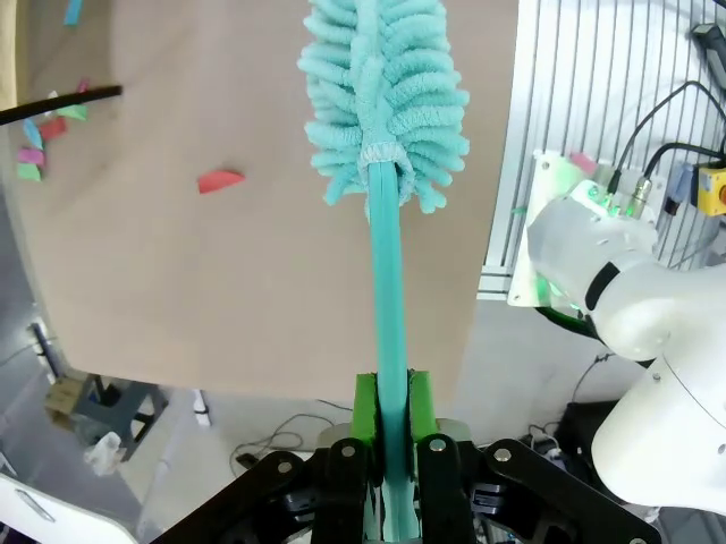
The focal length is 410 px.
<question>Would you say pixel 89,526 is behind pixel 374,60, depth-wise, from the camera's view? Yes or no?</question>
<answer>yes</answer>
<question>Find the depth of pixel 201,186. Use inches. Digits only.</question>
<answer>15.7</answer>
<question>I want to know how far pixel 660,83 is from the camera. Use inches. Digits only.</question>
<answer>17.7</answer>
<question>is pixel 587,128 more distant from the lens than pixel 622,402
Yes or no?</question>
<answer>yes</answer>
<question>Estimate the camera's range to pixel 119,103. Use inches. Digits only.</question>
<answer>13.9</answer>
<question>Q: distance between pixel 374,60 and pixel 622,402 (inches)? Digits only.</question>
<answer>14.0</answer>
